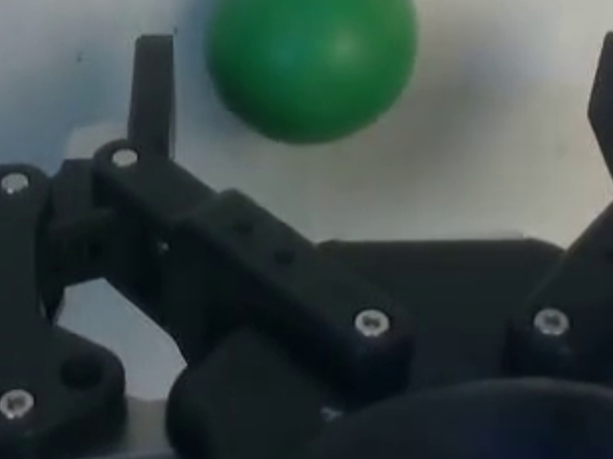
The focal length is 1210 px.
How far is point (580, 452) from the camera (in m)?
0.115
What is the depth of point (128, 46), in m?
0.275
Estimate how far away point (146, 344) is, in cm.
32.9
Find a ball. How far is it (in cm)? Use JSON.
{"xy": [311, 36], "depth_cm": 23.5}
